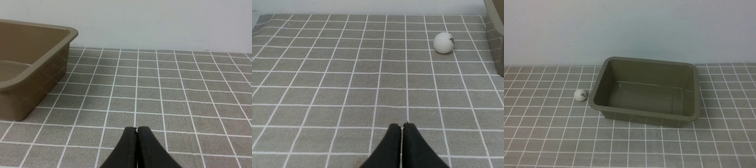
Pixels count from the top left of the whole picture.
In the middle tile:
Q: Looking at this photo, what's the depth of the ball at pixel (444, 43)? Give it in mm.
A: Approximately 411 mm.
Q: How much jaw opening does the ball at pixel (444, 43) require? Give it in mm.
A: Approximately 41 mm.
